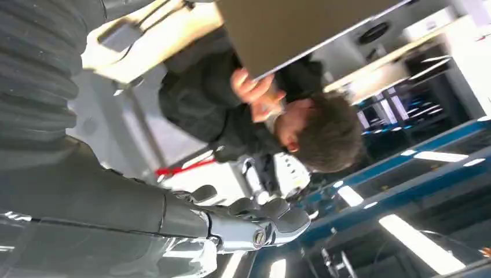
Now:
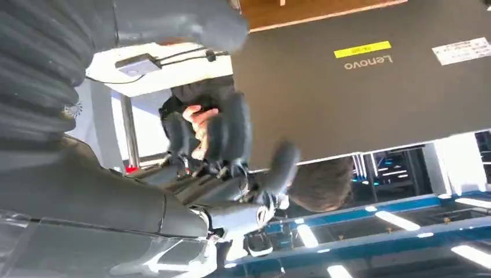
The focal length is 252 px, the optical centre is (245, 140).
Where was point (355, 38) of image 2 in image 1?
out of view
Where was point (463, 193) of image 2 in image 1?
out of view
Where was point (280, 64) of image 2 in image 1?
out of view
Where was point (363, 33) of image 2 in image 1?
out of view
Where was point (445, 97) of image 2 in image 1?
out of view
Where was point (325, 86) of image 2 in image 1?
out of view
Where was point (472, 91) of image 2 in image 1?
out of view
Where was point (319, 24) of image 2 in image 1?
out of view
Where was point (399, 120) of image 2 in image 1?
out of view
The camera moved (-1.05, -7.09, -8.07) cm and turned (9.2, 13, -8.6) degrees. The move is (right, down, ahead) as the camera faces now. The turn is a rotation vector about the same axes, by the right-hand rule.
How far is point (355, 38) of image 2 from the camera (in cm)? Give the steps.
Same point in image 1: out of view, so can't triangulate
Estimated depth ≈ 34.8 cm
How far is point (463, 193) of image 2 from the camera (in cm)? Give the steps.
Same point in image 1: out of view, so can't triangulate
Estimated depth ≈ 512.3 cm
